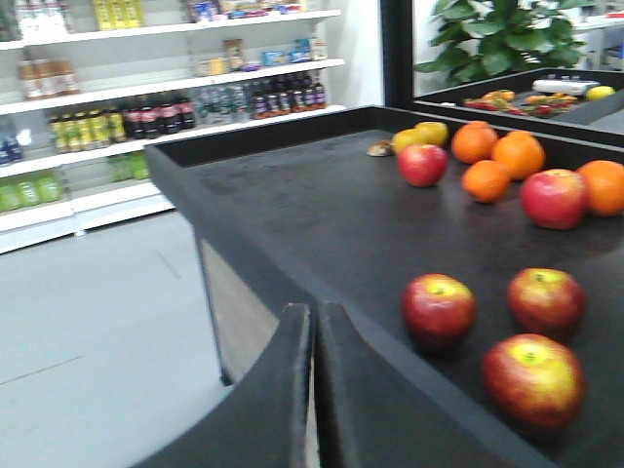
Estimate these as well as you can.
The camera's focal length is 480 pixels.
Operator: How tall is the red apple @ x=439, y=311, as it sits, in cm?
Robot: 8.9 centimeters
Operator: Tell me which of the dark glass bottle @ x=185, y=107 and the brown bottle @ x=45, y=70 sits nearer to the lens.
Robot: the brown bottle
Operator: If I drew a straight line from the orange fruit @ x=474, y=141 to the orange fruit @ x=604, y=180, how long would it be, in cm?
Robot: 34.4 centimeters
